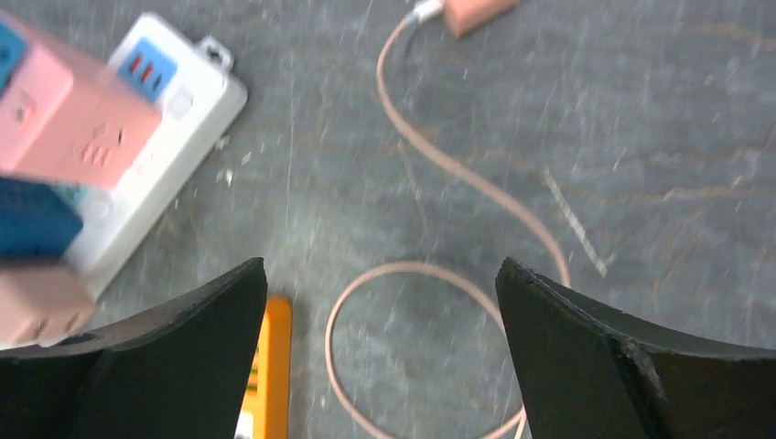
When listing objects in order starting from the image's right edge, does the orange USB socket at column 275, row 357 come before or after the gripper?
after
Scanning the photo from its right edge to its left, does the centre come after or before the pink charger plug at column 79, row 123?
before
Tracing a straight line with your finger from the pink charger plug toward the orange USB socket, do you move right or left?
right
